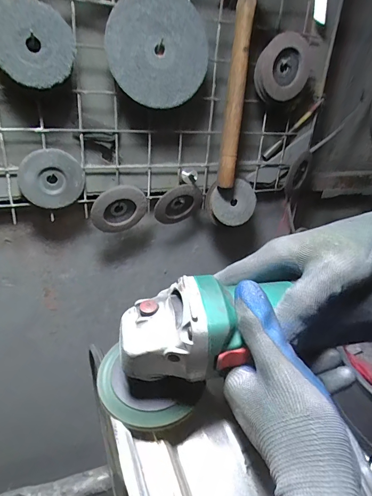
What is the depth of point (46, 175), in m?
0.513
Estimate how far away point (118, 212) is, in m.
0.568
